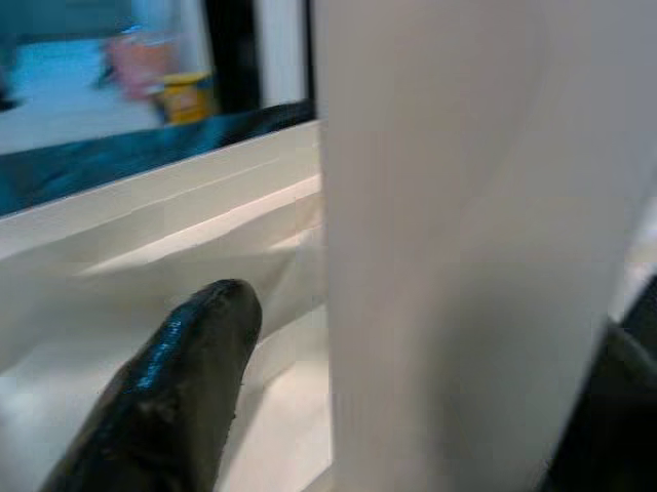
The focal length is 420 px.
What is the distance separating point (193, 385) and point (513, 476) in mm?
50

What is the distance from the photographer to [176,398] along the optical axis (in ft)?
0.203

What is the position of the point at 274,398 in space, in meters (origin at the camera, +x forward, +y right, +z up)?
(0.218, -0.030, -0.083)

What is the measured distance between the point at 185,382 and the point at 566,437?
0.056 m

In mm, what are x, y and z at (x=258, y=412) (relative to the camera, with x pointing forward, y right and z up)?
(211, -38, -88)

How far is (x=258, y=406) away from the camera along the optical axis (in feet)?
0.701

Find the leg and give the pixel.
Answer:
(452, 256)

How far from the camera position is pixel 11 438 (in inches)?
7.59

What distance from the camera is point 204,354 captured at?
6.9 centimetres

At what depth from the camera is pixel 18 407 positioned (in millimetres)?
204

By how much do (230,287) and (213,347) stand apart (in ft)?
0.056

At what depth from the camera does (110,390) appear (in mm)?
62

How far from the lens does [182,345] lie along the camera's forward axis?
66mm

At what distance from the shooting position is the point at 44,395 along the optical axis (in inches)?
8.30
